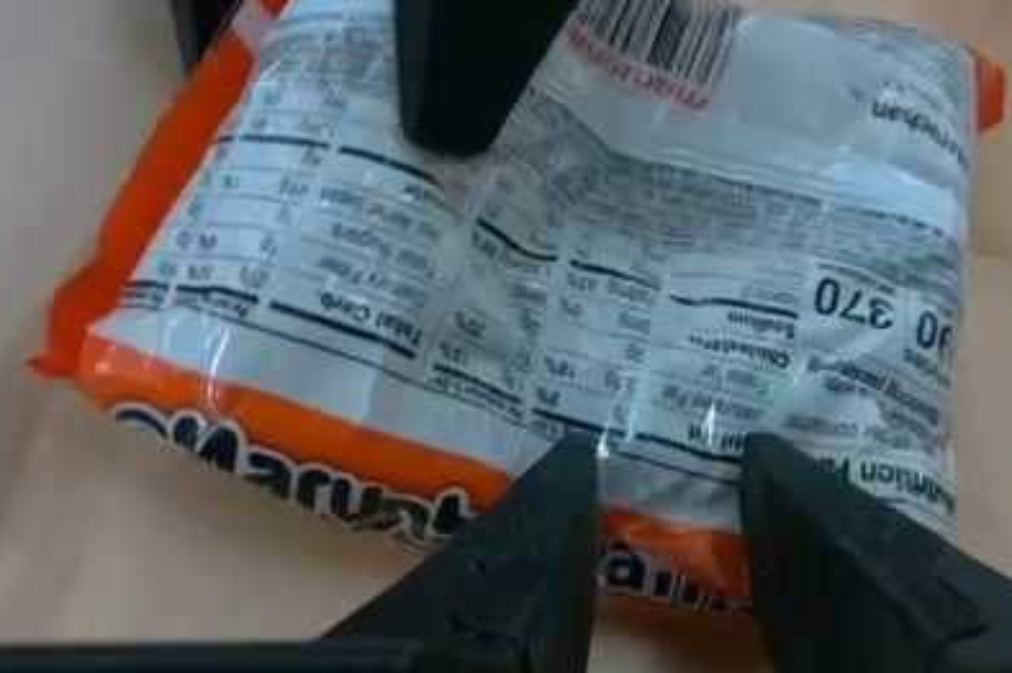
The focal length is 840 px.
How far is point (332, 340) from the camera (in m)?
0.101
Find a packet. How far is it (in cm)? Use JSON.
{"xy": [363, 309], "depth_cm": 10.2}
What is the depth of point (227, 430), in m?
0.099
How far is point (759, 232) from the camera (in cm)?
12.1
